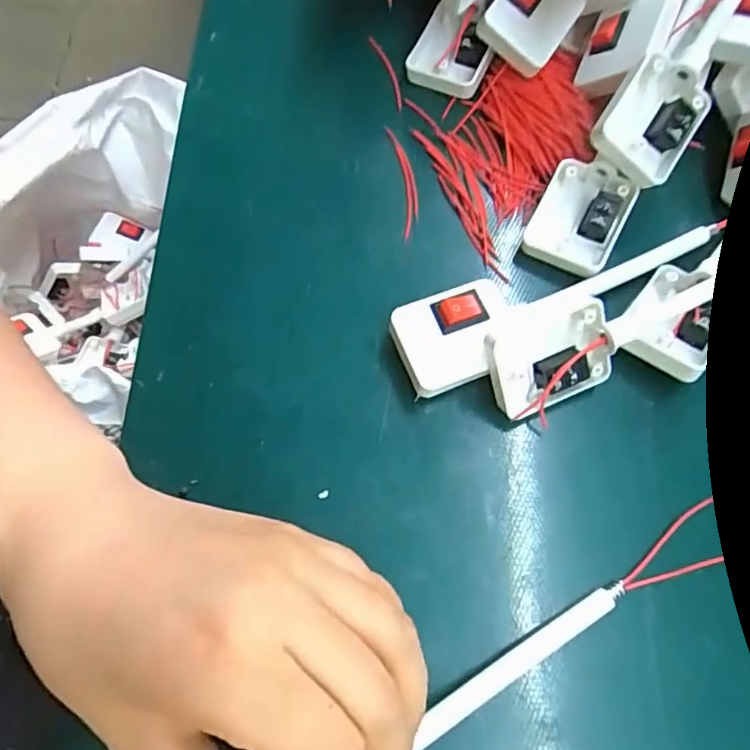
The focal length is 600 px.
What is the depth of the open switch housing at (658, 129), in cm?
26.3
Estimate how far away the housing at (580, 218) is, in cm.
27.1
